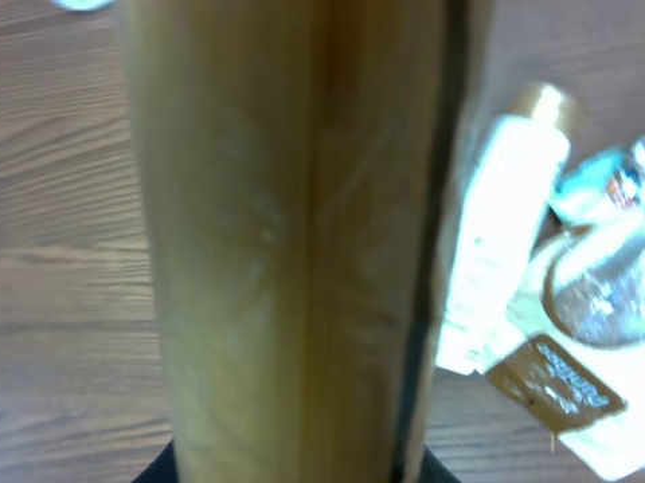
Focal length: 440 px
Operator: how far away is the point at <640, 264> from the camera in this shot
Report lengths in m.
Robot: 0.294 meters
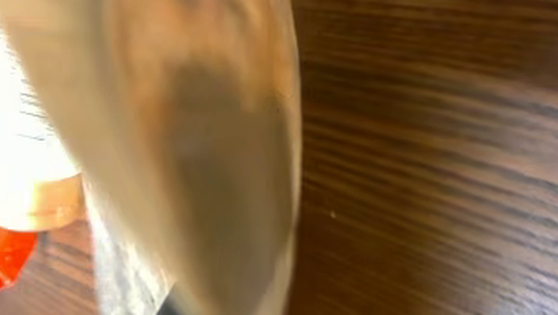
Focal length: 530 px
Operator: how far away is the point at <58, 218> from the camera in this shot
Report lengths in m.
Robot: 0.195 meters
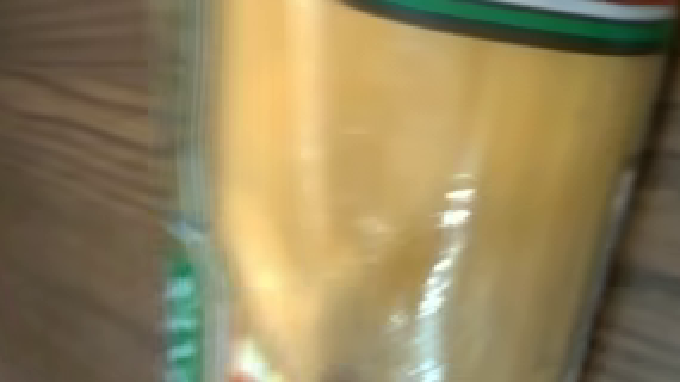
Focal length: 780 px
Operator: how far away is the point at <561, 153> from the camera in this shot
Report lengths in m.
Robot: 0.089 meters
